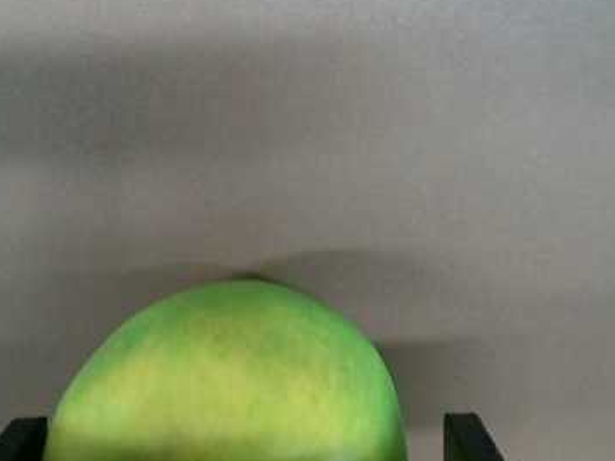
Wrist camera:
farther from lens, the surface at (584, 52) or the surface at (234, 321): The surface at (584, 52)
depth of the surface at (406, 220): 0.171 metres
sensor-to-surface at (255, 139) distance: 0.164 metres
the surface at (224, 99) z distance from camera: 0.160 metres
